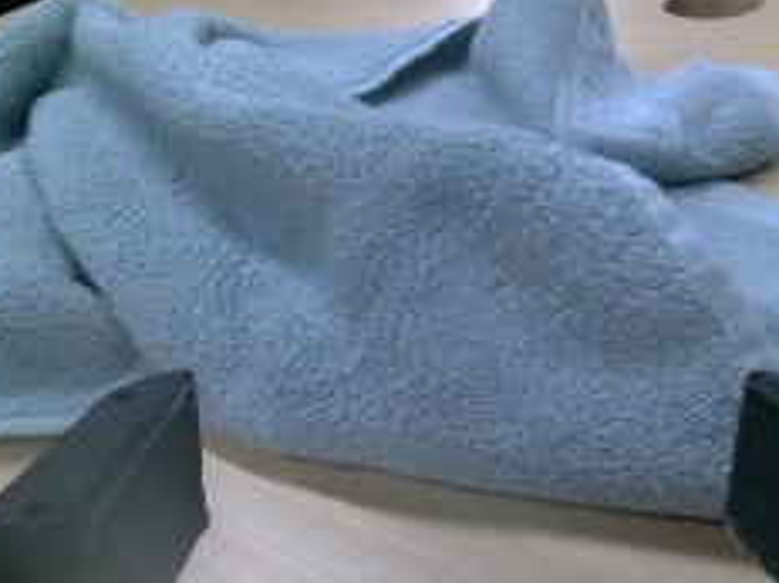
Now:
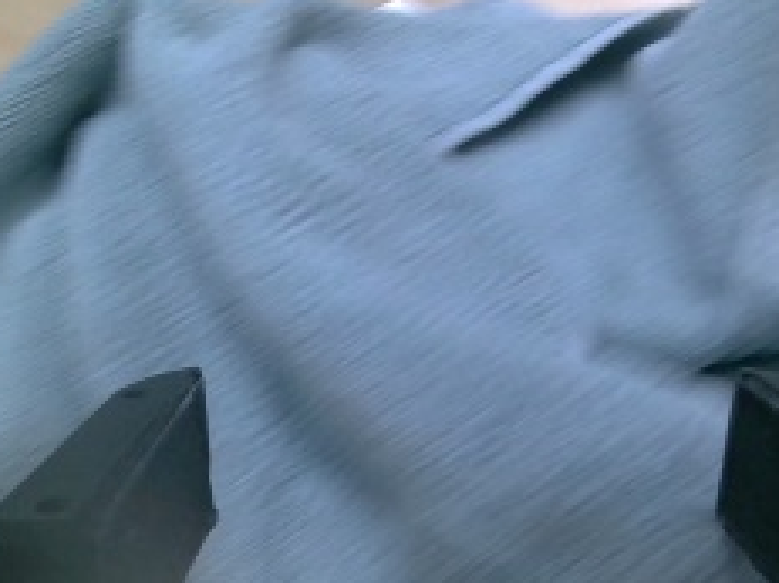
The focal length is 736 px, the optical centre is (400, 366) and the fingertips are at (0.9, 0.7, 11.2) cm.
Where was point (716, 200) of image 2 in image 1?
[533, 84]
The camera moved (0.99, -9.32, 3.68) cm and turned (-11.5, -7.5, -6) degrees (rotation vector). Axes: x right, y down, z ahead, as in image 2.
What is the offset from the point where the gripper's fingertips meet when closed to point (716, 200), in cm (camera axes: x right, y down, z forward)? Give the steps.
Same point in image 1: (533, 84)
Lens distortion: small
Without the rotation = (533, 84) rotated by (11.5, 7.5, 6) degrees = (698, -93)
Shift in y = -93 - 200 = -293 px
Pixels from centre = -93 - 366 = -459 px
Depth = (focal length * move down - pixels from centre * move ahead) / shift = (736 * (-9.32) - (-459) * 3.68) / (-293) = (-6859.52 - (-1689.12)) / (-293) = -5170.4 / (-293) = 17.6 cm
Right of the camera = (x - centre x) * depth / focal length = (716 - 400) * 17.6 / 736 = 7.6 cm
Down from the camera = (y - centre y) * depth / focal length = (200 - 366) * 17.6 / 736 = -4.0 cm
Offset = (right, down, depth) - fingertips = (7.6, -4.0, 17.6) - (0.9, 0.7, 11.2) = (6.7, -4.7, 6.4) cm
Would the fingertips close on that exact spot? no
